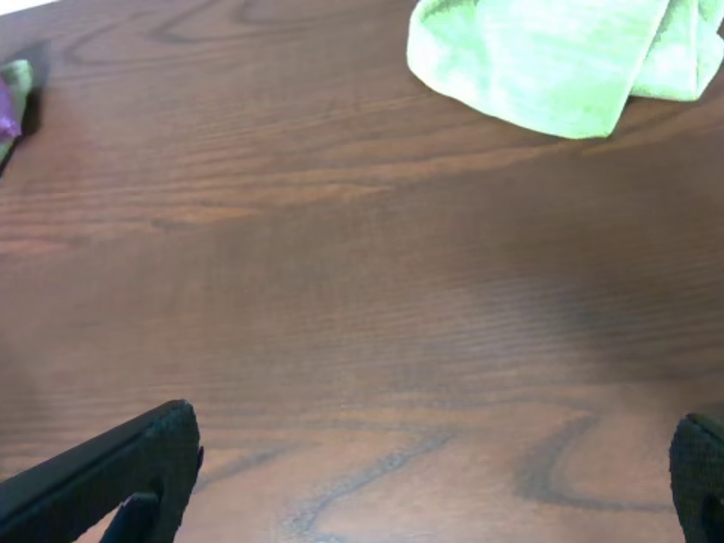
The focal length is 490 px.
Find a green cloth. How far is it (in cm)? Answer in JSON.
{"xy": [543, 61], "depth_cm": 35.9}
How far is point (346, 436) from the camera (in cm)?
30.2
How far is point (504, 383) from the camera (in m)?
0.296
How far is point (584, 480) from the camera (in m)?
0.267
